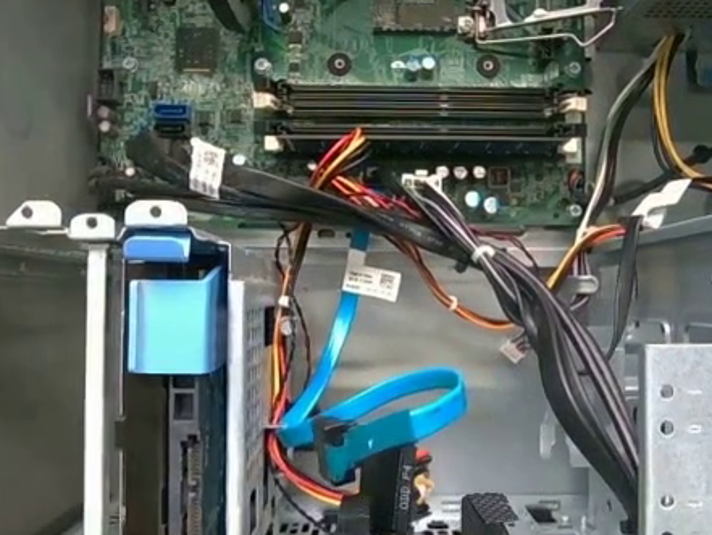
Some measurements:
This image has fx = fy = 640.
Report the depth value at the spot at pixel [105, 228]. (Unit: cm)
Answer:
17.9 centimetres.
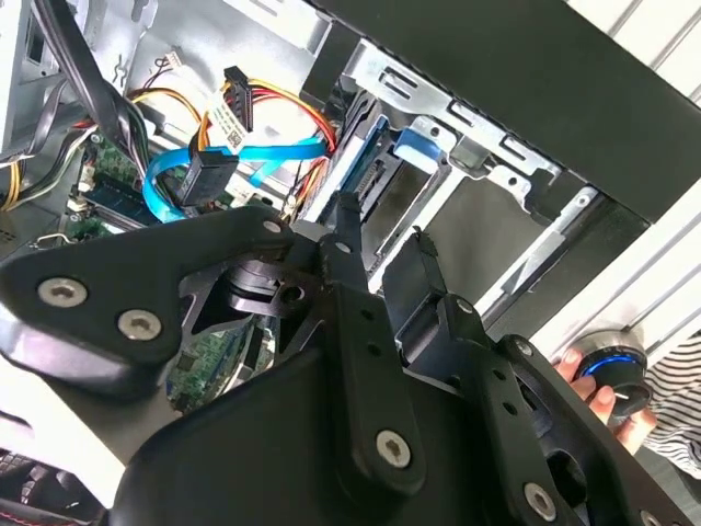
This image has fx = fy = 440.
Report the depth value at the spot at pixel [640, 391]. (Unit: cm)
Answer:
37.2 centimetres.
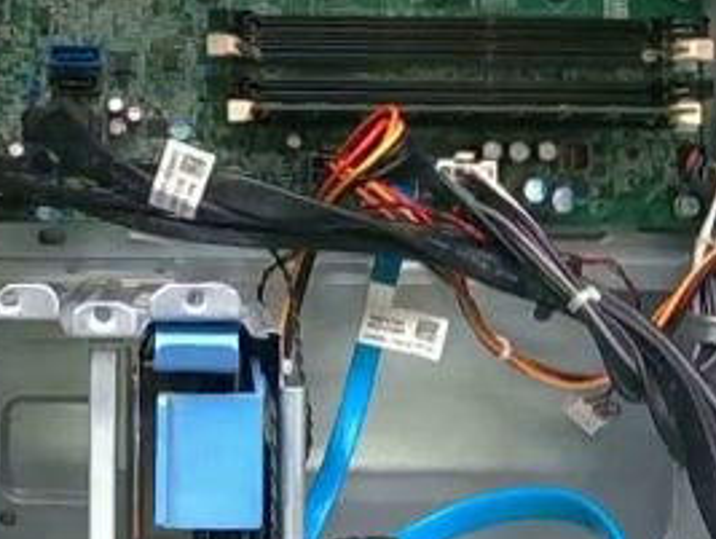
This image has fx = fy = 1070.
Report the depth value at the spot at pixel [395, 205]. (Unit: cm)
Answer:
29.8 centimetres.
